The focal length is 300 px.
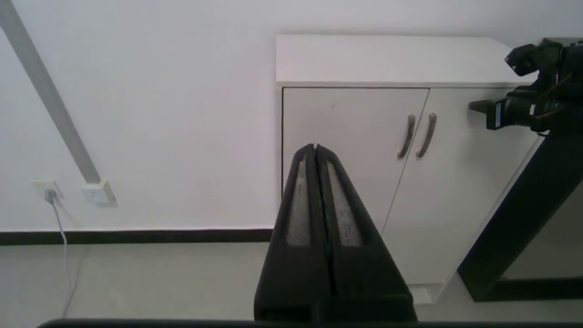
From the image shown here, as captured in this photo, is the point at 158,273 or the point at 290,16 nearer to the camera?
the point at 290,16

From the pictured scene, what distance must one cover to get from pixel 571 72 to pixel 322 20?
1.382ft

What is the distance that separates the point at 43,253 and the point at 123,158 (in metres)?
0.520

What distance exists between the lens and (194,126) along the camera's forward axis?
2.458 ft

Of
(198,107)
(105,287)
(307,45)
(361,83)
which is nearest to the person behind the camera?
(361,83)

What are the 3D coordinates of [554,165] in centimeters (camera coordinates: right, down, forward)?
(55.6, -0.7, 61.9)

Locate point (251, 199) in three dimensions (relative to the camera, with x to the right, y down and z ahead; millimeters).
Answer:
(-116, 97, 924)

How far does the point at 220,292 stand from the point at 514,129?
846 millimetres

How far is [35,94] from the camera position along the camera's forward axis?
2.222ft

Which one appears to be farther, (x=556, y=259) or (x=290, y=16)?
(x=556, y=259)

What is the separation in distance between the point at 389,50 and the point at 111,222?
94.7 centimetres

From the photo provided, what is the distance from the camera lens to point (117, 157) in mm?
796

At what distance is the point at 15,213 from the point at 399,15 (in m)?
1.209

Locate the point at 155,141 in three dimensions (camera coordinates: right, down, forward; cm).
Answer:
(-34.7, -7.0, 77.3)

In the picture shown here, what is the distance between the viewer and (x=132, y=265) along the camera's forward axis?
96.5cm

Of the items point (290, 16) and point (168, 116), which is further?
point (168, 116)

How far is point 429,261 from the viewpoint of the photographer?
73.6cm

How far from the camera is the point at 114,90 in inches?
26.81

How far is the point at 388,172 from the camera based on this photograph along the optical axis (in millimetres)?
545

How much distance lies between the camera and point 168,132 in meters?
0.757

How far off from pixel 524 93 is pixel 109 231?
111.9cm

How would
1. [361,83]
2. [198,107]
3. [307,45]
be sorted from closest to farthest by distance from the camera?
1. [361,83]
2. [307,45]
3. [198,107]

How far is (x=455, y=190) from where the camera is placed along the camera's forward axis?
0.584 m
